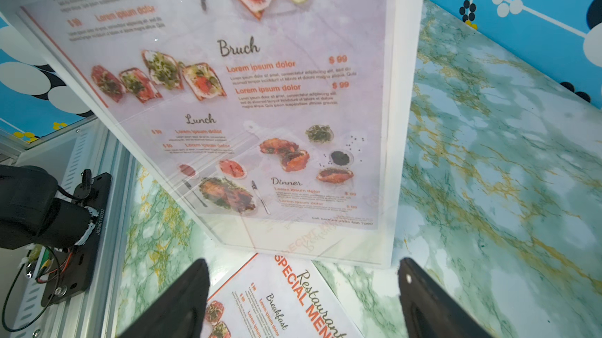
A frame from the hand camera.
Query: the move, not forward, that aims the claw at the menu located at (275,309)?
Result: 0.027m to the left, then 0.204m down
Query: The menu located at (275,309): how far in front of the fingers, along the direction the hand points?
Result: 0.100m
